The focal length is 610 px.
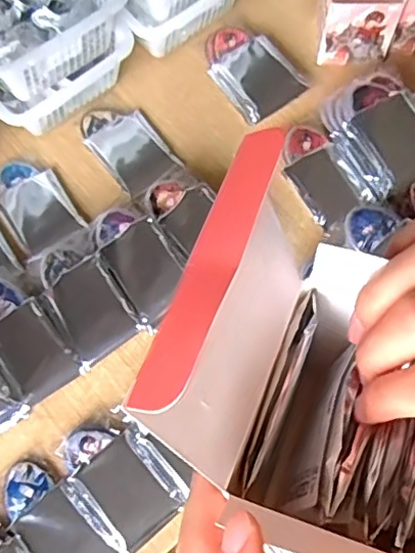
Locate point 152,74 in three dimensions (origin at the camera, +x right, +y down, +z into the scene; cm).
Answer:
(-7.3, -26.9, 85.7)

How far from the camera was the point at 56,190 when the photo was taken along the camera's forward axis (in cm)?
79.4

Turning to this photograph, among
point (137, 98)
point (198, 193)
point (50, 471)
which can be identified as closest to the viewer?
point (50, 471)

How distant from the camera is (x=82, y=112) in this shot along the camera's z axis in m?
0.832

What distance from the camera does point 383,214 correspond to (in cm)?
74.6

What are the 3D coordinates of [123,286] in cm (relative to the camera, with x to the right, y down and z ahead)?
(-10.0, 1.3, 72.9)

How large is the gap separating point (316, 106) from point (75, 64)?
32.1 cm

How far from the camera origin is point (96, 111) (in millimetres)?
834

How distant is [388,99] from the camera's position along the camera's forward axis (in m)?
0.786

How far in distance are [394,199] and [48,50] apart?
1.484 feet

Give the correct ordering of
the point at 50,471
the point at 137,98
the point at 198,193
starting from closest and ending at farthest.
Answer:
the point at 50,471 < the point at 198,193 < the point at 137,98

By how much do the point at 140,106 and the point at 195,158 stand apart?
0.334 ft

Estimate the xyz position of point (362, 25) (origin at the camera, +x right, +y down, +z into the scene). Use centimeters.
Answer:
(19.7, -31.7, 81.1)

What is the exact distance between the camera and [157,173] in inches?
31.89

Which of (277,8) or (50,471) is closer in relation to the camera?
(50,471)

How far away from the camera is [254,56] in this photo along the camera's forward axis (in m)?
0.853

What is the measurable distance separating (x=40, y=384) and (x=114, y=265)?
0.164m

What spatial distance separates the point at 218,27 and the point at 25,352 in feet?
1.689

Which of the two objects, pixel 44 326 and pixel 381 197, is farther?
pixel 381 197

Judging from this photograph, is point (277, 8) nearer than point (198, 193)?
No

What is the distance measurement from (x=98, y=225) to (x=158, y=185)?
0.091 meters

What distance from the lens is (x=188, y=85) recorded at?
0.870 meters

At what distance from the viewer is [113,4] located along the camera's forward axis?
726 millimetres
